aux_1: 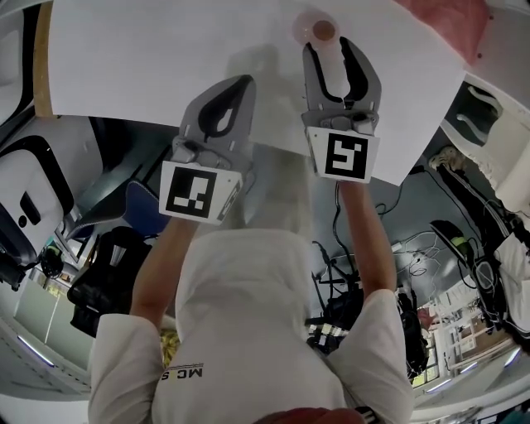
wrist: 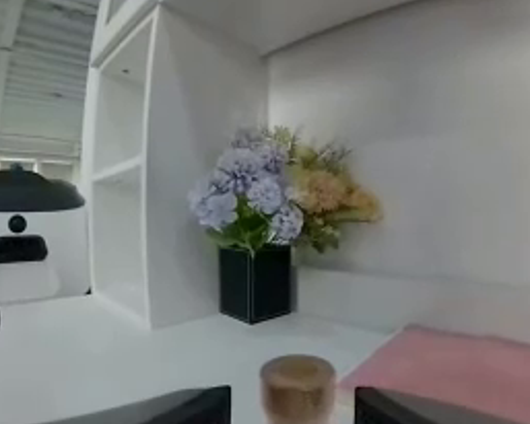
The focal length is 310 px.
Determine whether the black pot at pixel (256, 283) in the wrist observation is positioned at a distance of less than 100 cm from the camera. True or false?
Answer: True.
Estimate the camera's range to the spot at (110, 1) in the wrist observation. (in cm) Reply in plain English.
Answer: The photo places the spot at (110, 1) in the wrist observation at a depth of 57.9 cm.
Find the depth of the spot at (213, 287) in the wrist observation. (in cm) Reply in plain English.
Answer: The range from the camera to the spot at (213, 287) in the wrist observation is 49.9 cm.
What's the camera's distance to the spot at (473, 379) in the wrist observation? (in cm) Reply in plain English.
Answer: Looking through the camera, the spot at (473, 379) in the wrist observation is about 21.7 cm away.
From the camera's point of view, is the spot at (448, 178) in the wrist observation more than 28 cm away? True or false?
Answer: True.
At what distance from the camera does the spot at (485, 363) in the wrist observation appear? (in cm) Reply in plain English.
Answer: In camera coordinates, the spot at (485, 363) in the wrist observation has a depth of 23.9 cm.
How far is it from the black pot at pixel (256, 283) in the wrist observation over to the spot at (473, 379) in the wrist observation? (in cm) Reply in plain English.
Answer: The vector from the black pot at pixel (256, 283) in the wrist observation to the spot at (473, 379) in the wrist observation has a length of 30.7 cm.
